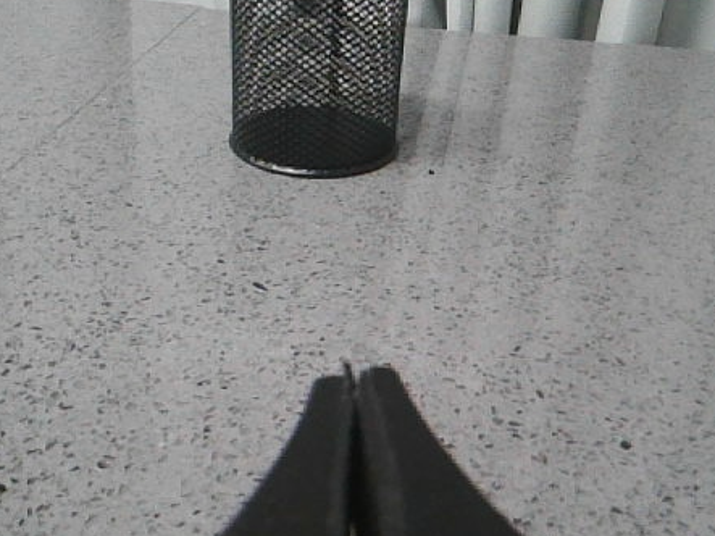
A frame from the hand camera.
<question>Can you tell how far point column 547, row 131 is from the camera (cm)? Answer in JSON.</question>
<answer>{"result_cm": 41.4}</answer>
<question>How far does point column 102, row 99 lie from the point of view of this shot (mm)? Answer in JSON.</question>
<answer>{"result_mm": 413}</answer>
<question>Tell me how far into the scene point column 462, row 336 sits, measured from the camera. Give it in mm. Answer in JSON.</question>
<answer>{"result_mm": 257}</answer>
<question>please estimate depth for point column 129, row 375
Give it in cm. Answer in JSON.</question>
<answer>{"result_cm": 23.2}</answer>
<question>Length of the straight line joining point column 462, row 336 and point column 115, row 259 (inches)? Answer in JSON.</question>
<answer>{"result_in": 5.0}</answer>
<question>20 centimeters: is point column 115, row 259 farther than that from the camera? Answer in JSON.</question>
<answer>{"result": true}</answer>
